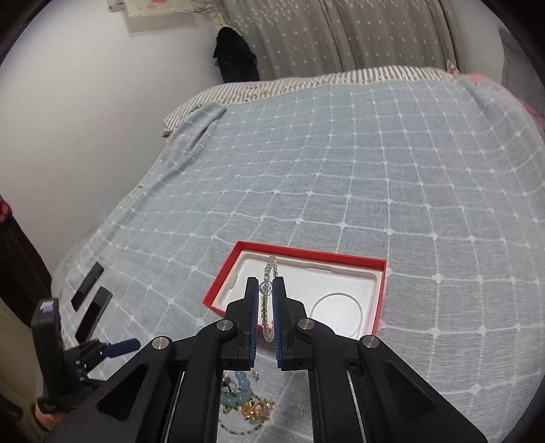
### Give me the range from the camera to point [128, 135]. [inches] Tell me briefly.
Its depth is about 50.7 inches.

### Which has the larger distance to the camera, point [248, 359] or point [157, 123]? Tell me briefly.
Point [157, 123] is the farther one.

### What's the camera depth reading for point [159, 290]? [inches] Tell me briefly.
About 12.8 inches.

